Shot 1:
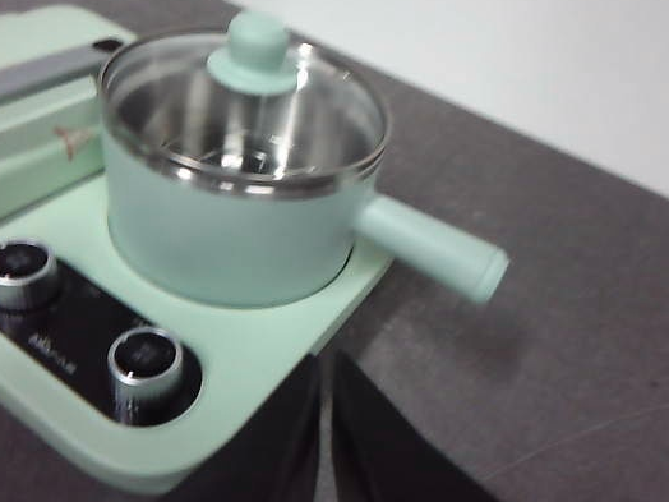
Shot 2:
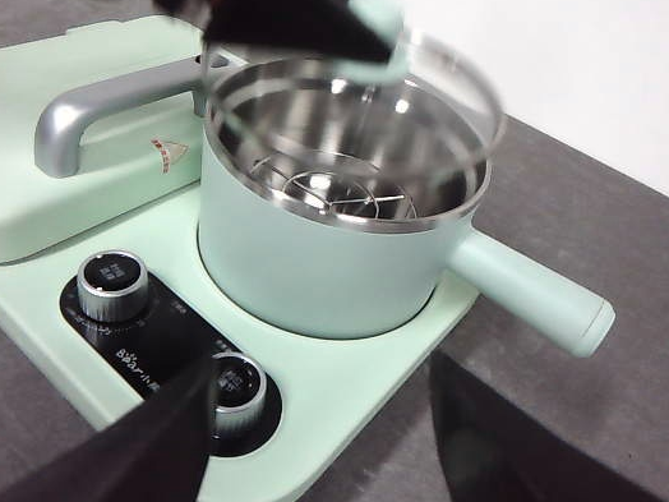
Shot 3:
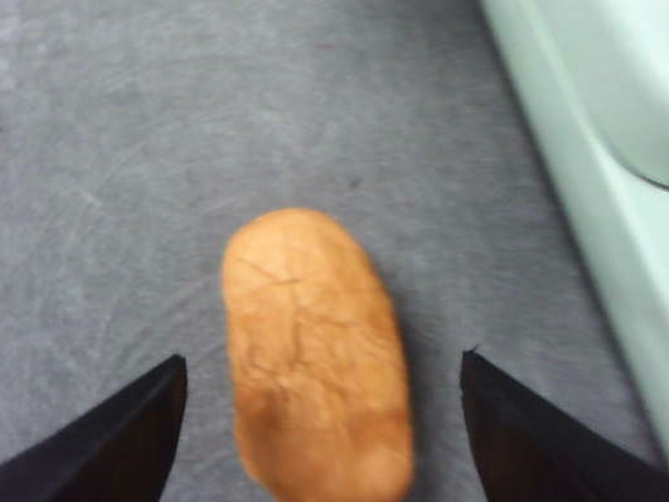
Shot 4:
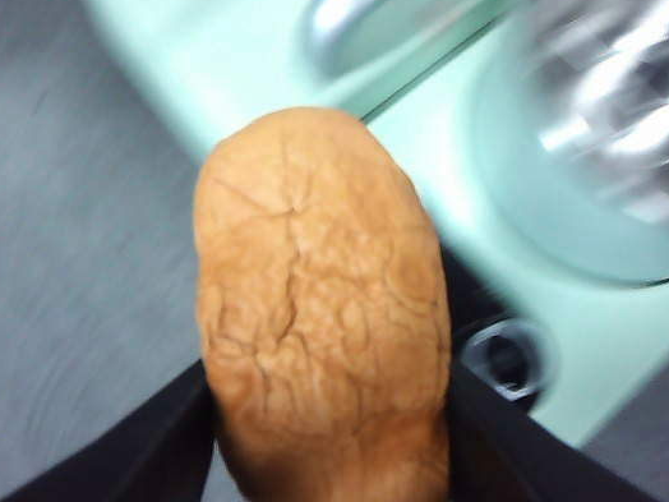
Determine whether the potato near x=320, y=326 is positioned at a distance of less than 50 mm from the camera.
No.
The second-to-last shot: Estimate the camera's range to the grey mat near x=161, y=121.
About 224 mm.
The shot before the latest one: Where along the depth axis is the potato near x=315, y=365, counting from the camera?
Close to 149 mm.
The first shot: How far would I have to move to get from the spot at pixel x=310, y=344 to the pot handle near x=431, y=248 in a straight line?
roughly 82 mm
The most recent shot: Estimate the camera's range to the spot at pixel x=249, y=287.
It's about 102 mm away.
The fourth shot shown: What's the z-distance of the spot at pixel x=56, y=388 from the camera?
Estimated at 313 mm.
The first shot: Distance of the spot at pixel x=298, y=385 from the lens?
The camera is 105 mm from the spot at pixel x=298, y=385.
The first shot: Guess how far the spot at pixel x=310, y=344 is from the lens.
It's roughly 311 mm from the lens.
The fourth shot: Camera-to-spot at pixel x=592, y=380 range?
Depth: 269 mm.
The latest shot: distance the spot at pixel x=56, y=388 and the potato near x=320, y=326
Estimated: 267 mm.
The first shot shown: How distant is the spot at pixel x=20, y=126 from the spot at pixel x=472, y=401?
321 mm
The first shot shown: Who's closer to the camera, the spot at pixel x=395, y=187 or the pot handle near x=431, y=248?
The pot handle near x=431, y=248 is closer to the camera.
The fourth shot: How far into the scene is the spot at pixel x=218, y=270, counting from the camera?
105 mm or so.
